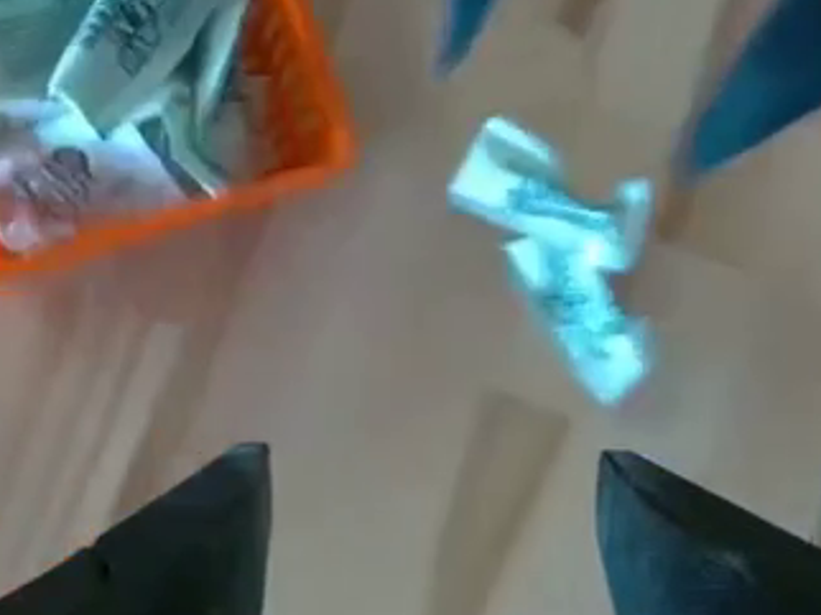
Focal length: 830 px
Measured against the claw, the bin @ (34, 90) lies left.
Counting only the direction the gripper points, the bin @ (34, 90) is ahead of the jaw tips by 0.108 m.
